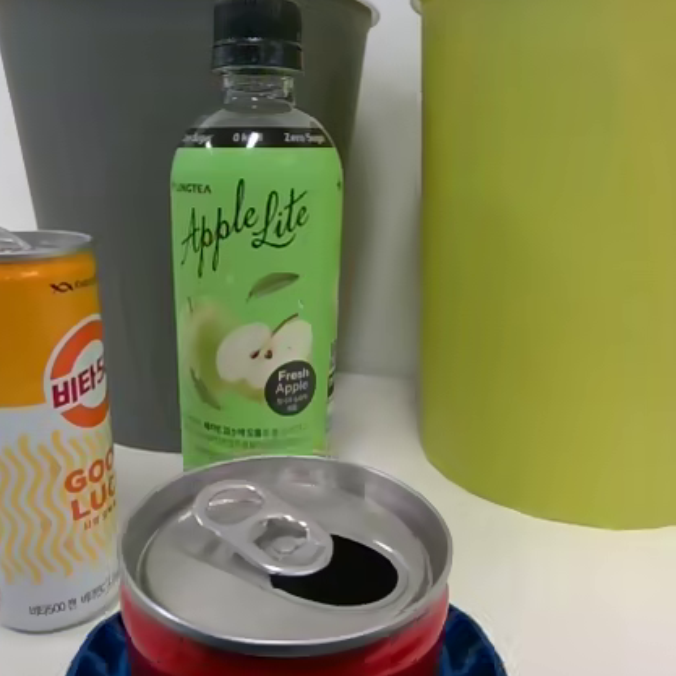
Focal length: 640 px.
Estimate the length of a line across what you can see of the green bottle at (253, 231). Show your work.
True size ≈ 6.0 cm
Edges: (172, 231), (339, 231)
Apparent size = 339 - 172 = 167 px
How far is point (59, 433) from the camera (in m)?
0.198
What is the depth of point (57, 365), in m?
0.191
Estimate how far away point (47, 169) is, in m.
0.307
